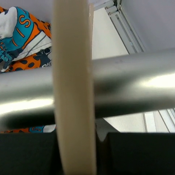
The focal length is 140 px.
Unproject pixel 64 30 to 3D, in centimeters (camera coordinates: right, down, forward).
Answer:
(-0.6, -1.7, 4.1)

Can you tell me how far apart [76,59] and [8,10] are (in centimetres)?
23.9

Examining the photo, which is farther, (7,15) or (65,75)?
(7,15)

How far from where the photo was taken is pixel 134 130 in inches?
19.74

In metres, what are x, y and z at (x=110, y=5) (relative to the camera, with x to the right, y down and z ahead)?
(0.096, -0.345, 0.597)

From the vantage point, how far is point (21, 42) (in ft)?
0.775

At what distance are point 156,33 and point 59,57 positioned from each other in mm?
518

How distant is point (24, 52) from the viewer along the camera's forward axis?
24.2 cm

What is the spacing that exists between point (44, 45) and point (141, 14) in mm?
396

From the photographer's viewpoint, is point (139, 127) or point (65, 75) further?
point (139, 127)

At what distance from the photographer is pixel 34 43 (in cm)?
25.5

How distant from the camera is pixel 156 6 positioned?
0.413 m

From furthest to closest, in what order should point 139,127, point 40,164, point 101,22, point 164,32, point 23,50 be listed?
point 101,22 > point 139,127 > point 164,32 > point 23,50 > point 40,164

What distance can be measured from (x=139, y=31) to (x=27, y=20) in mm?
455

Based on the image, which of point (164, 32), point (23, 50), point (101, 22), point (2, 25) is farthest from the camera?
point (101, 22)

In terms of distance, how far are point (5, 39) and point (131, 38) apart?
19.20 inches

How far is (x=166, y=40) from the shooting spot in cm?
43.8

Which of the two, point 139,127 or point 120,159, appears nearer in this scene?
point 120,159

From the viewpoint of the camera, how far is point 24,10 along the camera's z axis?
0.245 metres

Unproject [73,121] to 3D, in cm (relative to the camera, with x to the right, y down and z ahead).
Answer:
(-0.4, 1.0, 4.3)

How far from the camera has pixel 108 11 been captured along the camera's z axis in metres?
0.591

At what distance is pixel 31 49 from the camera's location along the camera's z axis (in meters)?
0.253

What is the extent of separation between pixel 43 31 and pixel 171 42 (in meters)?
0.368
